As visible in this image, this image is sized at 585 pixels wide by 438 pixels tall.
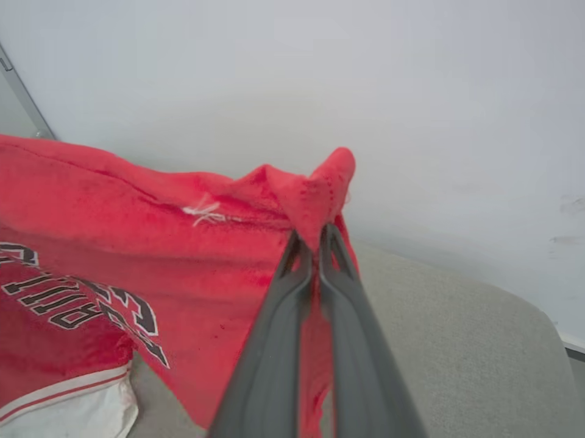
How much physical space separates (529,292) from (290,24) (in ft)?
2.390

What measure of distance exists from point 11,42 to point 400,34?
97.0 centimetres

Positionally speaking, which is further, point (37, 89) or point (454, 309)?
point (37, 89)

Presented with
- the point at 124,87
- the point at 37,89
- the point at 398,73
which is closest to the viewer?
the point at 398,73

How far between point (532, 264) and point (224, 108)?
71.8cm

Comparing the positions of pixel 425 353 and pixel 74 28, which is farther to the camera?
pixel 74 28

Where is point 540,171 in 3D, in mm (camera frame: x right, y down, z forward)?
(409, -78, 457)

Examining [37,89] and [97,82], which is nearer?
[97,82]

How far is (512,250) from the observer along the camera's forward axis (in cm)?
57.0

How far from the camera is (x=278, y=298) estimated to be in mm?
72

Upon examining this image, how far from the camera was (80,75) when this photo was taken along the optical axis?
0.747 metres

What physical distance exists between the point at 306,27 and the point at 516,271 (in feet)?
2.077

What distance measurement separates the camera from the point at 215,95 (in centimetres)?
61.8

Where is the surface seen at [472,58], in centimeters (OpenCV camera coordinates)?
(25.6, -23.0, 40.0)

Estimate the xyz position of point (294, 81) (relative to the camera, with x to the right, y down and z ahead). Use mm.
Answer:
(3, -248, 530)

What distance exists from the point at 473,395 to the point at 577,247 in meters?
0.394

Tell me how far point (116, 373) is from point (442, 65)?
0.593 m

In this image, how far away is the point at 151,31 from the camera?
1.909 feet

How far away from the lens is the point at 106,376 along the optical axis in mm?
345

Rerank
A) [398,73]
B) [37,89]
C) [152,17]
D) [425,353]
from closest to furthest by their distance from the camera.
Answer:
[425,353], [398,73], [152,17], [37,89]

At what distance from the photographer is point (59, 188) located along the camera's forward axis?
0.125 meters

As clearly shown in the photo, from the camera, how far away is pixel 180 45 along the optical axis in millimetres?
577

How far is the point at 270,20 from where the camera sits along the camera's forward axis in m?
0.479
